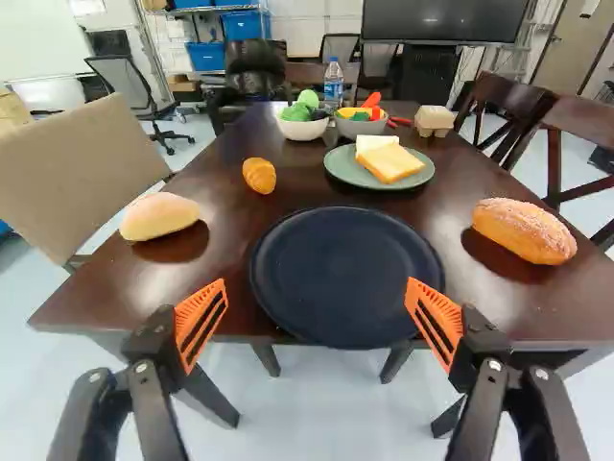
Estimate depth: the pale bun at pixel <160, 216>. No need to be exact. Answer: approximately 0.34 m
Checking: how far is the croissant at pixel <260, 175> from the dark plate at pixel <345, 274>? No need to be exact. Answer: approximately 0.28 m
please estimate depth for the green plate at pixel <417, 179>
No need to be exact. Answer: approximately 0.50 m
